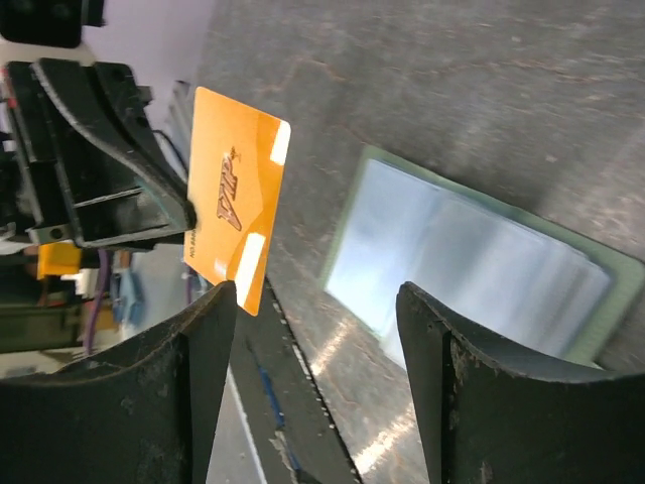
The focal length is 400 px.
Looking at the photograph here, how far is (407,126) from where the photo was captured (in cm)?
24.1

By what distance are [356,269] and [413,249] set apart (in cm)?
4.4

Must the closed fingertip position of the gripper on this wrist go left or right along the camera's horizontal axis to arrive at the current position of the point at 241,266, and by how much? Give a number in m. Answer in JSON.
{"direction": "left", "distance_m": 0.031}

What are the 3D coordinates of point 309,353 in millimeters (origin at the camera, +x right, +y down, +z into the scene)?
(-9, 86, 311)

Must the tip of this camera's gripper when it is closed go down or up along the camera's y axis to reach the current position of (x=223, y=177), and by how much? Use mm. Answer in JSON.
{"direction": "up", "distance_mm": 45}

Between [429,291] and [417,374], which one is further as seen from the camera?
[429,291]

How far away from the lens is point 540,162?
0.176 meters

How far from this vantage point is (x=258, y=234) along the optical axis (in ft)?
0.525

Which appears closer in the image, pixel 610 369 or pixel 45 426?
pixel 45 426

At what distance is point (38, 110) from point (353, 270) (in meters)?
0.195

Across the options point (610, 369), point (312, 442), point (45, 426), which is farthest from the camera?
point (312, 442)

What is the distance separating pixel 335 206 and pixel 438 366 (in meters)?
0.205

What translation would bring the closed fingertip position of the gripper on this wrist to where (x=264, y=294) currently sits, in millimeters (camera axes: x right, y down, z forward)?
(-51, 31, 223)

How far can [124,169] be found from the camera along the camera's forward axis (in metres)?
0.203

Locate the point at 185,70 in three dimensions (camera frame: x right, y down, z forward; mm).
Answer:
(-214, -276, 624)

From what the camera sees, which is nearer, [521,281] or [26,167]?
[521,281]

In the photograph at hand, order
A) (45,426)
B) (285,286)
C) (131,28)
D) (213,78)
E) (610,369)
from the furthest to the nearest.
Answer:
(131,28) → (213,78) → (285,286) → (610,369) → (45,426)

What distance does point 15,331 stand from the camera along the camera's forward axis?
5.236m

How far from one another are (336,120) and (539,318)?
7.87 inches

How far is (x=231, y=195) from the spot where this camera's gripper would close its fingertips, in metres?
0.054

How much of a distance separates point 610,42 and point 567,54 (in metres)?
0.015

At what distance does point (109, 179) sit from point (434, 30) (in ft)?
0.663

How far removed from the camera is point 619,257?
14.9 cm

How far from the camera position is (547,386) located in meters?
0.052

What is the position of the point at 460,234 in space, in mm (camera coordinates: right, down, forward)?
(69, -4, 195)

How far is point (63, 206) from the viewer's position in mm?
224

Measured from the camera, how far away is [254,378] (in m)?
0.374
